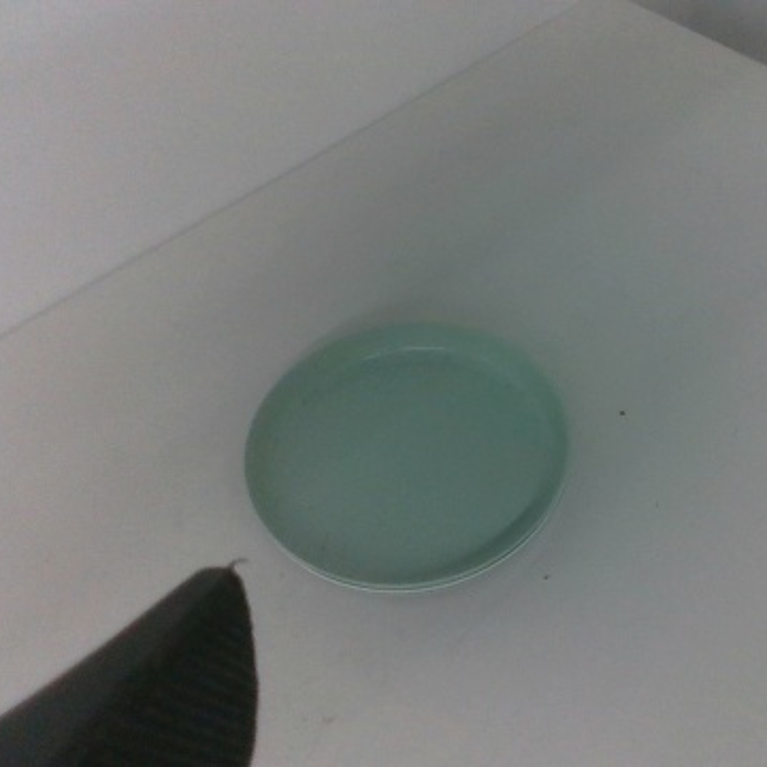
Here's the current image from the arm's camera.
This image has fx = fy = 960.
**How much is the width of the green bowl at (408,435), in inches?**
Around 7.7 inches, I'd say.

